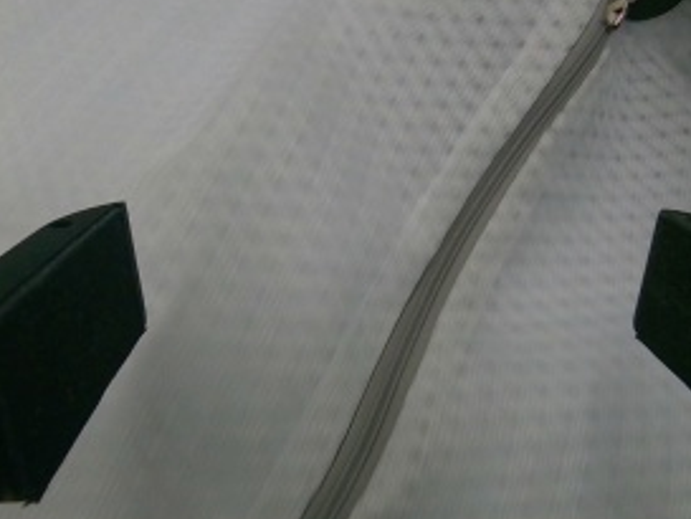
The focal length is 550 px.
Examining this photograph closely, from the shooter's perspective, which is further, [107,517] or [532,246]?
[532,246]

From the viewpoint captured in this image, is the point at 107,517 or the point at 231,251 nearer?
the point at 107,517

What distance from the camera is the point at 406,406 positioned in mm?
145

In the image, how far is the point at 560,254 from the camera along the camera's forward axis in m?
0.171

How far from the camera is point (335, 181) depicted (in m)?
0.175

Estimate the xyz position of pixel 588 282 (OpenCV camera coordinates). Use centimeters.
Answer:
(7.4, 0.7, 16.7)

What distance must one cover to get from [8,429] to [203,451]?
0.243 feet

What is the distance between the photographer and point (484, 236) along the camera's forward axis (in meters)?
0.168

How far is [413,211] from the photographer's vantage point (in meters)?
0.173

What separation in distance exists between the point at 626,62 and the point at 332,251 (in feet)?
0.405

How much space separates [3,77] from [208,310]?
0.366ft

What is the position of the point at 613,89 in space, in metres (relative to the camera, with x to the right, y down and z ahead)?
(0.093, -0.059, 0.187)

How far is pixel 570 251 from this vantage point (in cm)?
17.1

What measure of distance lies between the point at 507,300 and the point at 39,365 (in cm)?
12.7

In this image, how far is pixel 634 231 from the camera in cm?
17.6

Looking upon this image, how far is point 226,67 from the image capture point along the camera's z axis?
0.192m
